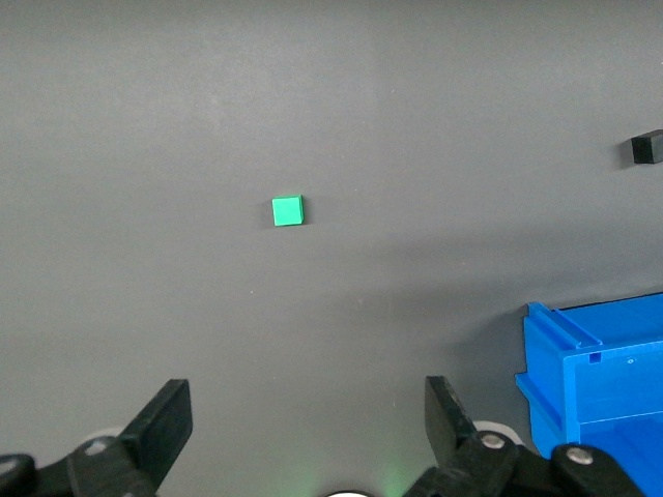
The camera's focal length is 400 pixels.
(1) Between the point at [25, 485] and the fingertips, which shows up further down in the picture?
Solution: the point at [25, 485]
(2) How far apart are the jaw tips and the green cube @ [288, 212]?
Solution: 383 mm
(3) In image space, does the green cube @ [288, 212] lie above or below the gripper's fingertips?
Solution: above
